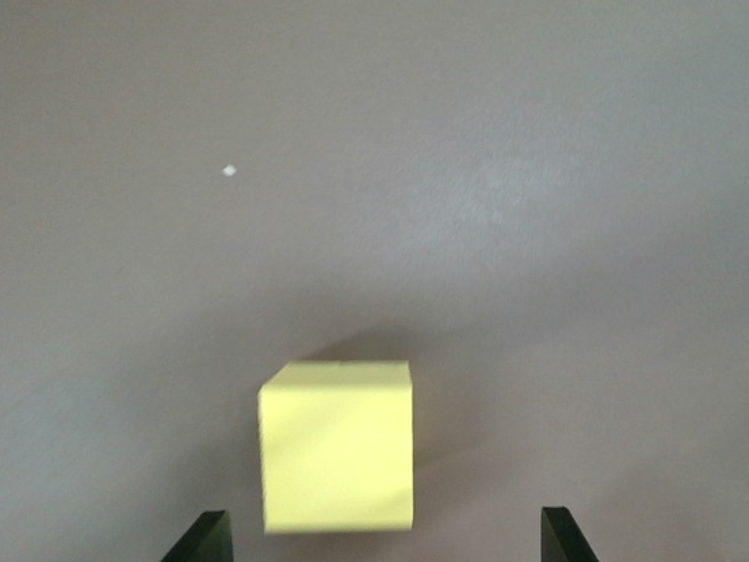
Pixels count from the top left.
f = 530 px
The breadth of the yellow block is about 6 centimeters.
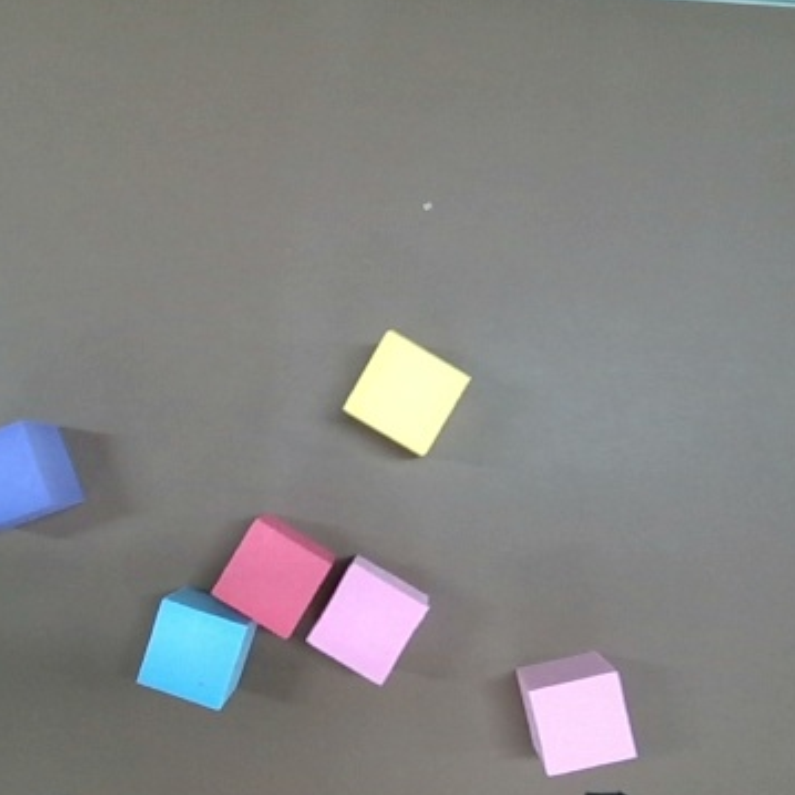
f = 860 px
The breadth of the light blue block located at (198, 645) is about 7 centimeters.
